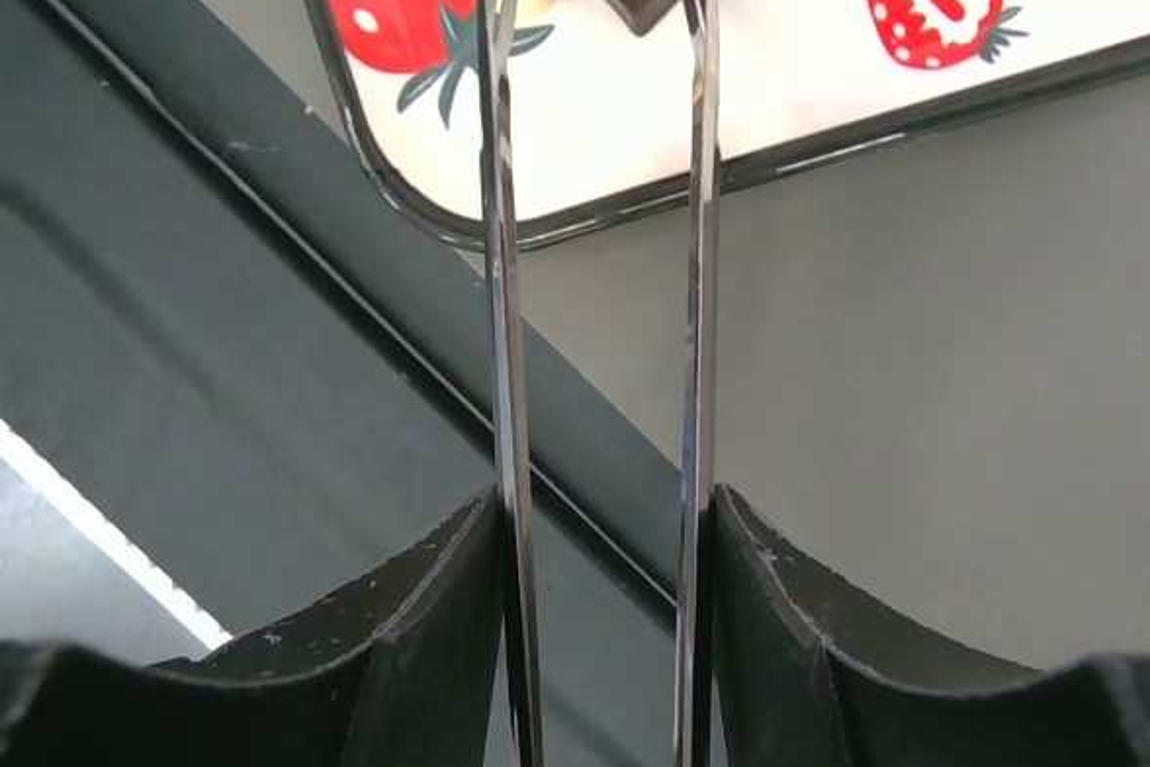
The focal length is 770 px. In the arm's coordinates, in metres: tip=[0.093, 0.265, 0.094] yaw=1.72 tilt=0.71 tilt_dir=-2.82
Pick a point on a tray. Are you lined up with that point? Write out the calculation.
Tray: pixel (875, 34)
Where the gripper would land if lowered straight down: (651, 410)
Error right in the picture ~ 0.058 m
Error up in the picture ~ 0.104 m
Picture right, in the arm's axes = (cos(yaw), sin(yaw)) = (cos(1.72), sin(1.72)) = (-0.149, 0.989)
Picture up, in the arm's axes = (-sin(yaw), cos(yaw)) = (-0.989, -0.149)
Move = error right * picture right + error up * picture up = 0.058 * (-0.149, 0.989) + 0.104 * (-0.989, -0.149) = (-0.111, 0.042) m
Goal = tip + move = (0.093, 0.265) + (-0.111, 0.042) = (-0.018, 0.307) m
Distance to move = sqrt((-0.111)**2 + 0.042**2) = 0.119 m
Lined up (within 0.02 m)? 0.119 >= 0.02, so no
